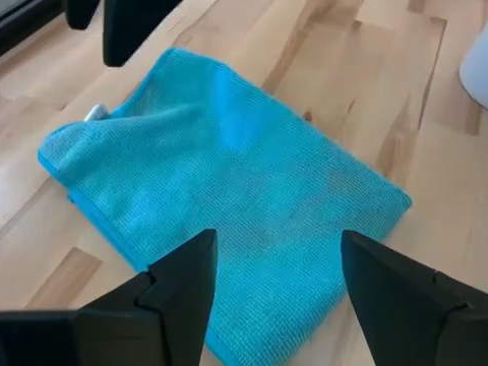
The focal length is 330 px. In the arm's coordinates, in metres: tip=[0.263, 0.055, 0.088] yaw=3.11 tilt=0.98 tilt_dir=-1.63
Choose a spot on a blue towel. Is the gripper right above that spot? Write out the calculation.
Blue towel: pixel (202, 158)
Going straight down, the gripper lands at: (262, 312)
Error right in the image: about -0.040 m
Error up in the image: about 0.101 m
Image right, in the arm's axes = (cos(yaw), sin(yaw)) = (cos(3.11), sin(3.11)) = (-1.000, 0.032)
Image up, in the arm's axes = (-sin(yaw), cos(yaw)) = (-0.032, -1.000)
Move = error right * image right + error up * image up = -0.040 * (-1.000, 0.032) + 0.101 * (-0.032, -1.000) = (0.037, -0.102) m
New position = tip + move = (0.263, 0.055) + (0.037, -0.102) = (0.300, -0.047) m
Distance to move = sqrt(0.037^2 + (-0.102)^2) = 0.109 m
Lined up (within 0.02 m)? 0.109 >= 0.02, so no
